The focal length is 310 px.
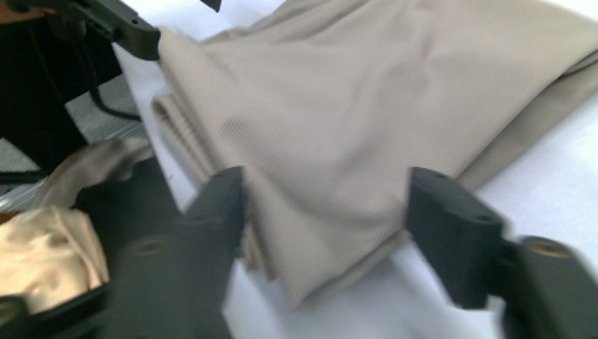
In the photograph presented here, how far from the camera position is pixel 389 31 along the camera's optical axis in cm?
18.4

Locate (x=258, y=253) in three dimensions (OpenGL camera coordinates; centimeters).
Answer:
(-1.3, -2.8, -10.2)

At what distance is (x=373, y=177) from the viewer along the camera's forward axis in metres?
0.12

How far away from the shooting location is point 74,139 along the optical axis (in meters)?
0.39

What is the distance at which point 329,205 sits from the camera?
103mm

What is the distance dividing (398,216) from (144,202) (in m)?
0.27

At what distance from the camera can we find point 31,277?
7.84 inches

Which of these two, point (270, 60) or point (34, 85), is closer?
point (270, 60)

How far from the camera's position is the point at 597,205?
0.412 feet

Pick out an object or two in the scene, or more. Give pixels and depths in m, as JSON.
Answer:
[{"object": "cloth", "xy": [367, 92], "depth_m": 0.156}]

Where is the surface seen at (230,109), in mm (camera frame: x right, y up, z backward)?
(-28, 26, -129)

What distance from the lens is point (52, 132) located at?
1.227ft

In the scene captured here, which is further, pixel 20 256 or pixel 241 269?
pixel 20 256

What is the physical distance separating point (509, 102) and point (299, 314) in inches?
4.99

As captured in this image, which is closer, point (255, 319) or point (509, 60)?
point (255, 319)

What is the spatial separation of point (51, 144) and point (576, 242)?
1.632ft

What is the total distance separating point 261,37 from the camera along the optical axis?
20.9 cm

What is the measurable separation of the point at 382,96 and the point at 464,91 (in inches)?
1.49
